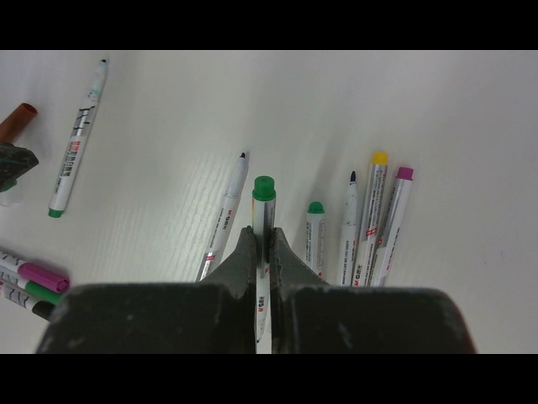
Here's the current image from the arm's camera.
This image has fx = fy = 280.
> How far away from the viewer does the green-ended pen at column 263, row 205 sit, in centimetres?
About 11.9 centimetres
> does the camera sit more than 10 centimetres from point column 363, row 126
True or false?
True
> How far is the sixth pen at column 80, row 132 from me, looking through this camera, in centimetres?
About 21.9 centimetres
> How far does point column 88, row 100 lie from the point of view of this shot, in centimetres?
About 21.5 centimetres
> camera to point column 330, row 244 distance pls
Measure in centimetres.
About 19.7 centimetres
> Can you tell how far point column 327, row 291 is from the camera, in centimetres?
About 3.4 centimetres
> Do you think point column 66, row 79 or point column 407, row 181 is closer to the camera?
Point column 407, row 181
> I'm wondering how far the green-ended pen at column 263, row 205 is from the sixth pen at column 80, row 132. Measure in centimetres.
About 18.8 centimetres
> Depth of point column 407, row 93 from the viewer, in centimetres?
About 17.9 centimetres
